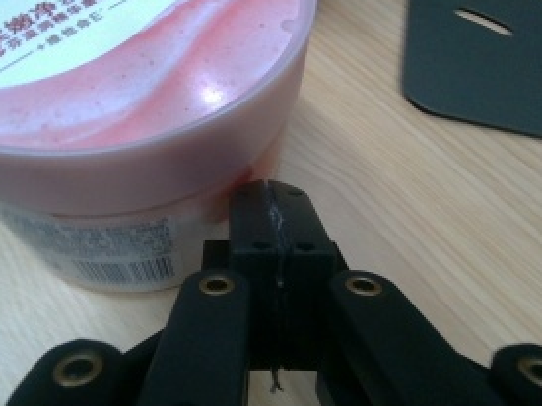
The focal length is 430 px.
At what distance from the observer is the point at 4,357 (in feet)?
0.37

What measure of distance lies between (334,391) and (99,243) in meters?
0.06

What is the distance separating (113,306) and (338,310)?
0.08 meters

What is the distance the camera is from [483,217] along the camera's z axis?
0.15 meters

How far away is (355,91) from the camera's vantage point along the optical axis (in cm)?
17.8

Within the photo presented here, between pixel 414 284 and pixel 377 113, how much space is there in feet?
0.23

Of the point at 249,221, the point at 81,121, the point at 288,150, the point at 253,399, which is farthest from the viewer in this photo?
the point at 288,150

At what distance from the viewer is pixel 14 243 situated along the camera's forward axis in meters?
0.13

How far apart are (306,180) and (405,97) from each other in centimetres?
5.9

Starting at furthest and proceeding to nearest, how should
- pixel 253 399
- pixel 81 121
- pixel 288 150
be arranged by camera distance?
pixel 288 150 > pixel 253 399 > pixel 81 121

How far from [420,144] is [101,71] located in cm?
12.8

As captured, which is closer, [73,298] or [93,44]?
[93,44]

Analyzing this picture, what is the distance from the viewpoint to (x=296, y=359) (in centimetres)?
8.0

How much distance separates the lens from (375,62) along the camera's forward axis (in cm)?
18.8

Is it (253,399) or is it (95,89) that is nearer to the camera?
(95,89)

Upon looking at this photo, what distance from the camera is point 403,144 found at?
165mm

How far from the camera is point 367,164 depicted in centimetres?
15.9

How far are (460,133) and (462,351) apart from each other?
83mm

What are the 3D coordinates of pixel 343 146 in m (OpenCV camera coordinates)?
(0.026, -0.021, 0.162)

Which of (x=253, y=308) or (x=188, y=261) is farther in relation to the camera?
(x=188, y=261)

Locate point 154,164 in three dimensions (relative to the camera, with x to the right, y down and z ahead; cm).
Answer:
(-2.3, -0.7, 8.1)

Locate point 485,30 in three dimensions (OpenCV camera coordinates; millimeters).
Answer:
(96, -78, 203)

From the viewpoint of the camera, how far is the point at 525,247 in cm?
14.7
